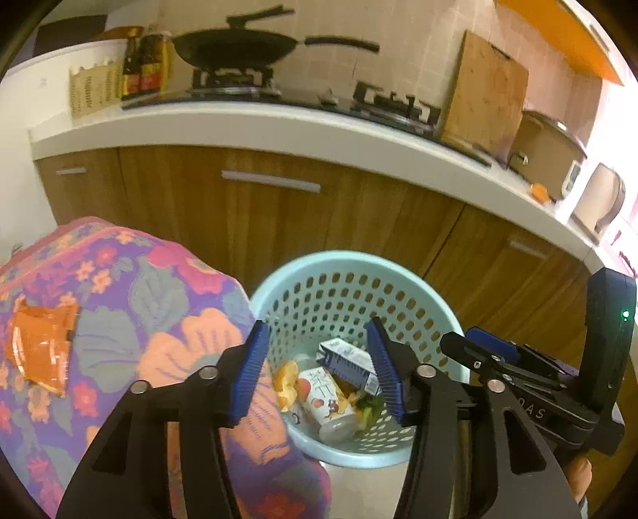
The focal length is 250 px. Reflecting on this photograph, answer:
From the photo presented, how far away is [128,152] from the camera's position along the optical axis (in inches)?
11.43

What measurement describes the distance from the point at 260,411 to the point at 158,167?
38.5 cm

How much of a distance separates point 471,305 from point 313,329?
1.233ft

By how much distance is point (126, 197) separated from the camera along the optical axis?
35.4cm

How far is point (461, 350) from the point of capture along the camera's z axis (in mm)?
140

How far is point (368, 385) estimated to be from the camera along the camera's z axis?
0.353 meters

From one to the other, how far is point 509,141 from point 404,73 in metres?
0.472

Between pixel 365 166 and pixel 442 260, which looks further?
pixel 442 260

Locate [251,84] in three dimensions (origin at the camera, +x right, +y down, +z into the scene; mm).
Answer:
(-167, -444, 468)

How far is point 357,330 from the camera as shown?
426mm

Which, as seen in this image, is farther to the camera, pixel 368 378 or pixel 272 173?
pixel 368 378

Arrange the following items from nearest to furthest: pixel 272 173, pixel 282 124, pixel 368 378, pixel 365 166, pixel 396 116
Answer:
pixel 282 124 < pixel 365 166 < pixel 272 173 < pixel 368 378 < pixel 396 116

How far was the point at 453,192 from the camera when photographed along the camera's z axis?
0.999ft

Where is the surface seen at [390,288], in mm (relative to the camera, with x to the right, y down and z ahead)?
(106, 36, 355)

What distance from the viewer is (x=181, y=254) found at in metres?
0.229

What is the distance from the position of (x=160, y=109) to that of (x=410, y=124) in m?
0.471

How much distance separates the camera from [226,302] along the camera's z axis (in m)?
0.190

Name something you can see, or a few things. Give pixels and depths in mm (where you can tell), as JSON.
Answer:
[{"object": "white counter", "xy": [239, 123], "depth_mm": 264}, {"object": "drink bottle", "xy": [327, 399], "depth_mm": 332}, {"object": "floral cloth", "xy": [151, 303], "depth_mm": 164}, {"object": "light blue perforated basket", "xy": [351, 272], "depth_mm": 351}, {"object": "milk carton", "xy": [349, 359], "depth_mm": 377}, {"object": "orange wrapper", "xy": [40, 347]}]
